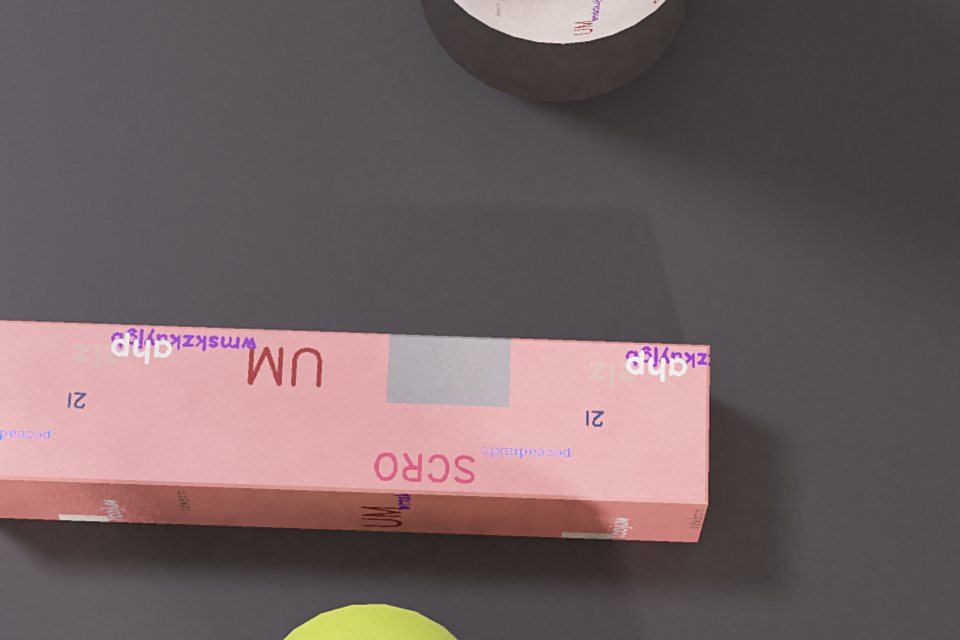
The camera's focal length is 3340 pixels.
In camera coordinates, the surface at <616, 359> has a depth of 85.4 cm.
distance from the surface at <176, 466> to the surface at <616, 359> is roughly 11.5 cm
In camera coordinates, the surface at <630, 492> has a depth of 84.3 cm.
